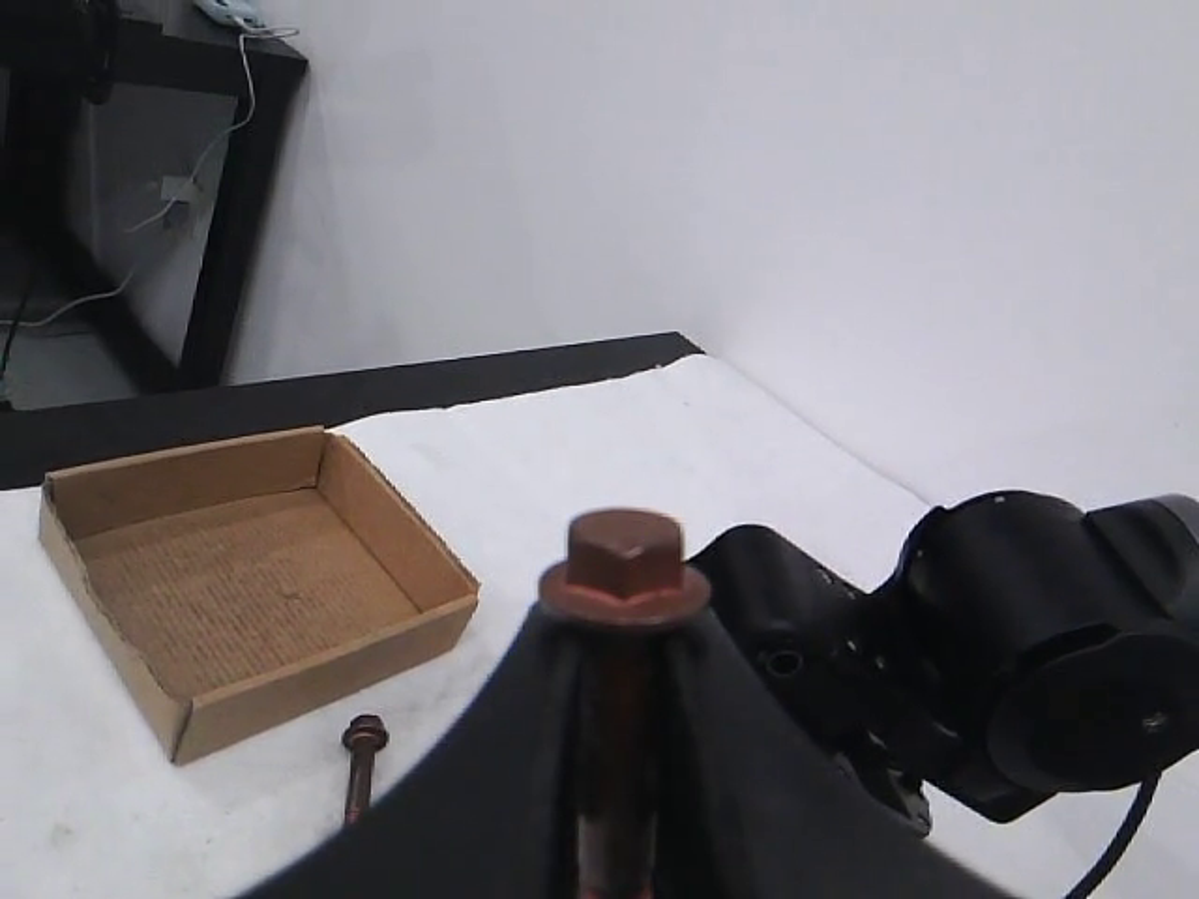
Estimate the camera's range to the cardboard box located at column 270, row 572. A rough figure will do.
49 cm
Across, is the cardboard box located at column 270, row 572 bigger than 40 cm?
no
